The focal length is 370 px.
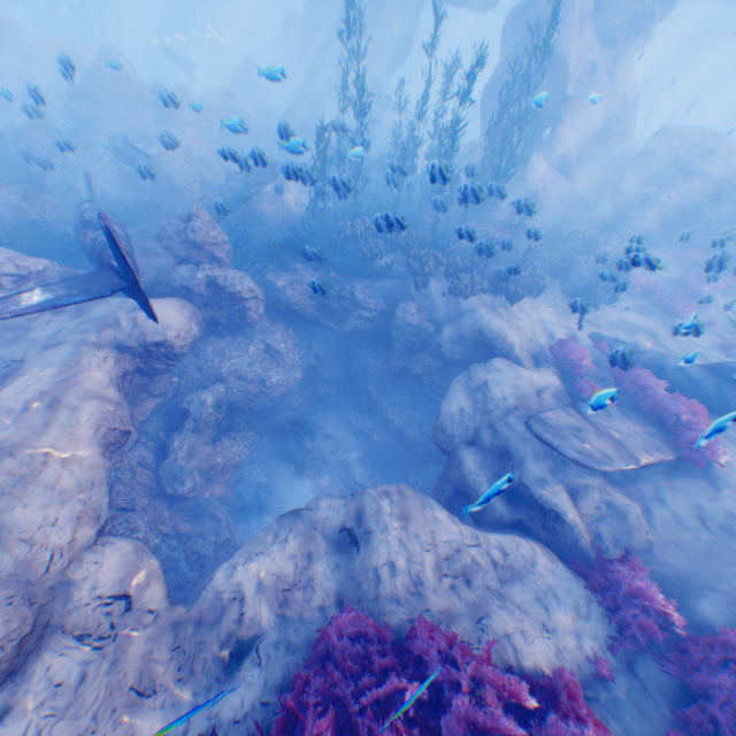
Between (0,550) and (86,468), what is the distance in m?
1.46

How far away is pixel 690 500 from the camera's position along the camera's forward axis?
7664mm

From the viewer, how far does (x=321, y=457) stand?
14.4m

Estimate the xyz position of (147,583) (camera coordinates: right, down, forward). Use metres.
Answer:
(-3.39, 3.32, 5.67)

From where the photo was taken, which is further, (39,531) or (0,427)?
(0,427)

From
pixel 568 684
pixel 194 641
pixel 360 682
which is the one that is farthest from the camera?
pixel 194 641

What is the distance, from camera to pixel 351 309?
1252 cm

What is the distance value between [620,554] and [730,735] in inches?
96.5

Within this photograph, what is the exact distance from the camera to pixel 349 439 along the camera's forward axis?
1464cm

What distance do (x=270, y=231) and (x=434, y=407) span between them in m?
9.12

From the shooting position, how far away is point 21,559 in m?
5.00

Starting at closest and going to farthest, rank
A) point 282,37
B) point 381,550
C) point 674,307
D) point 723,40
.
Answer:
point 381,550
point 674,307
point 282,37
point 723,40

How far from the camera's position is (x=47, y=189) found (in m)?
16.3

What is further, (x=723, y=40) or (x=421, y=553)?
(x=723, y=40)

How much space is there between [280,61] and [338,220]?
3408 centimetres

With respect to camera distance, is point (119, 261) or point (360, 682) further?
point (119, 261)

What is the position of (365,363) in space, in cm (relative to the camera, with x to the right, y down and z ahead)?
(-10, -15, 1342)

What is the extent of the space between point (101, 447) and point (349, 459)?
8757 mm

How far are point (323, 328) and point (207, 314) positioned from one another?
4.32 m

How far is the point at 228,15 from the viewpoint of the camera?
52.7 m

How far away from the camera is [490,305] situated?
12.2 meters

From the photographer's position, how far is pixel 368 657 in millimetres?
5078

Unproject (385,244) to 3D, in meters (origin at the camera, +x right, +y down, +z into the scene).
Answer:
(0.67, -4.64, 13.82)
